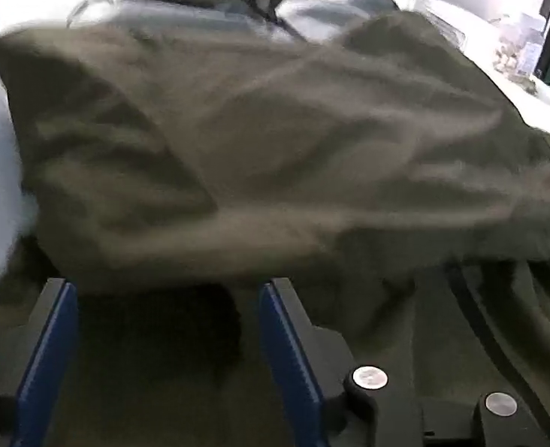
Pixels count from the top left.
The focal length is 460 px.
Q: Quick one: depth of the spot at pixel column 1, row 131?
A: Estimated at 28.4 cm.
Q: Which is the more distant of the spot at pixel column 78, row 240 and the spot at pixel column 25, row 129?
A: The spot at pixel column 25, row 129 lies farther out.
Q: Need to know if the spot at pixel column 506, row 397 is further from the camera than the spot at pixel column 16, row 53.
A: No
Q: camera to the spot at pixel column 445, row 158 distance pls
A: Somewhere near 28.5 cm.
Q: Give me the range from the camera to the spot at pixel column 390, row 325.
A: That's 24.1 cm.
